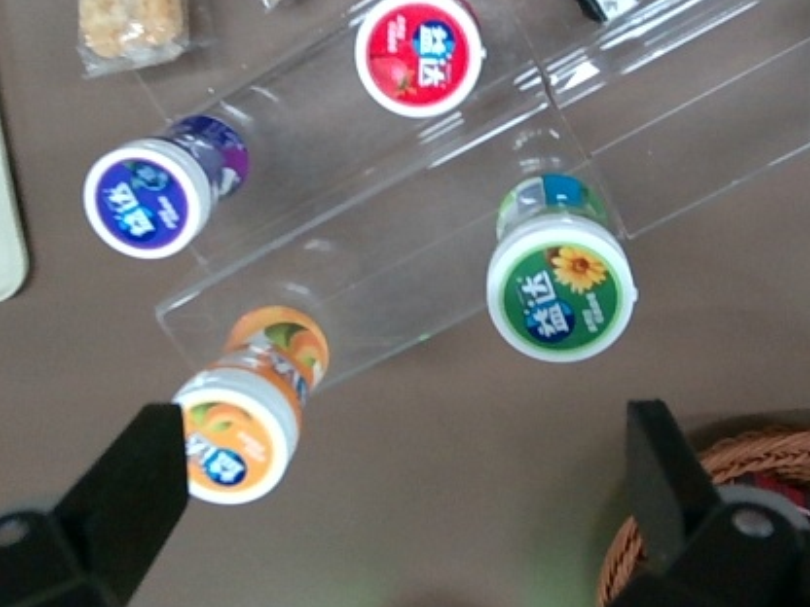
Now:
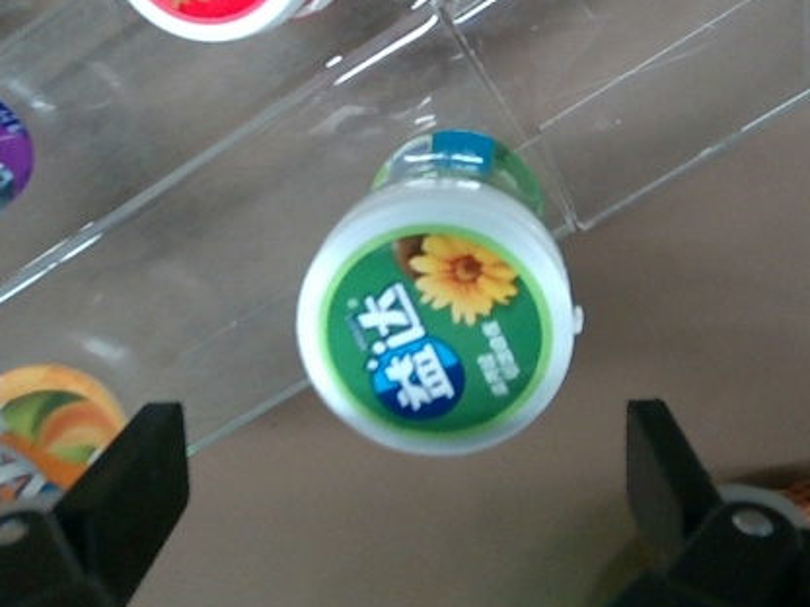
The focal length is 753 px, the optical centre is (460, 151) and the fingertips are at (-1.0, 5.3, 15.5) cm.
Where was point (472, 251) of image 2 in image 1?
[584, 256]
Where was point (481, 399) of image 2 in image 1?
[582, 333]
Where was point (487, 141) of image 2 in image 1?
[576, 182]
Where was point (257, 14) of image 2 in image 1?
[445, 103]
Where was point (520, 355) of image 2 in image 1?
[605, 311]
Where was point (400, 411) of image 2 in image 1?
[538, 337]
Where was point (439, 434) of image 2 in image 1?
[558, 350]
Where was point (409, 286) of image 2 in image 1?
[550, 272]
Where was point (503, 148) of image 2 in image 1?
[585, 187]
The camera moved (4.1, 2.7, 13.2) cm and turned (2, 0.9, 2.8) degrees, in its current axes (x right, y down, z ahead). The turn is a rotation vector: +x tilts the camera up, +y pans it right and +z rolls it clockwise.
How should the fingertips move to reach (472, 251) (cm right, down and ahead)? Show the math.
Same point in image 1: (584, 256)
Lens distortion: small
Without the rotation = (584, 256) rotated by (-2, -0.9, -2.8) degrees = (578, 277)
Shift in x = 578 - 472 = 106 px
Pixels from centre = 578 - 460 = 118 px
Depth = (focal length × move right - pixels from centre × move ahead) / shift = (753 × 4.1 - 118 × 13.2) / 106 = (3087.3 - 1557.6) / 106 = 1529.7 / 106 = 14.4 cm
Right of the camera = (x - centre x) × depth / focal length = (472 - 460) × 14.4 / 753 = 0.2 cm
Down from the camera = (y - centre y) × depth / focal length = (251 - 151) × 14.4 / 753 = 1.9 cm
Offset = (right, down, depth) - fingertips = (0.2, 1.9, 14.4) - (-1.0, 5.3, 15.5) = (1.2, -3.4, -1.1) cm
Would the fingertips close on that exact spot? no
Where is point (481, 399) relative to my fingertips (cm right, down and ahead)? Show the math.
Same point in image 1: (582, 333)
Lens distortion: small
Without the rotation = (582, 333) rotated by (-2, -0.9, -2.8) degrees = (580, 355)
Shift in x = 580 - 481 = 99 px
Pixels from centre = 580 - 460 = 120 px
Depth = (focal length × move right - pixels from centre × move ahead) / shift = (753 × 4.1 - 120 × 13.2) / 99 = (3087.3 - 1584) / 99 = 1503.3 / 99 = 15.2 cm
Right of the camera = (x - centre x) × depth / focal length = (481 - 460) × 15.2 / 753 = 0.4 cm
Down from the camera = (y - centre y) × depth / focal length = (399 - 151) × 15.2 / 753 = 5.0 cm
Offset = (right, down, depth) - fingertips = (0.4, 5.0, 15.2) - (-1.0, 5.3, 15.5) = (1.4, -0.3, -0.3) cm
Would the fingertips close on that exact spot? yes
